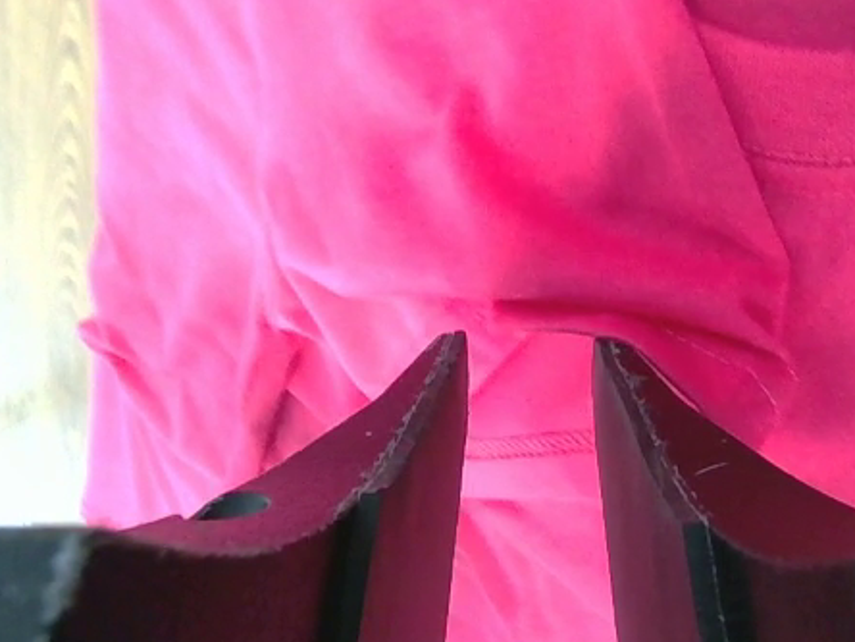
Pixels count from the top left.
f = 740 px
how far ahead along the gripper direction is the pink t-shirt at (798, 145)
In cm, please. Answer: 4 cm
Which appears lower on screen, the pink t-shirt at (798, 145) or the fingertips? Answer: the fingertips
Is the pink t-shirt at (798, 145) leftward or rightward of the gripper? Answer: right
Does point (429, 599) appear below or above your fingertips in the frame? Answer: below
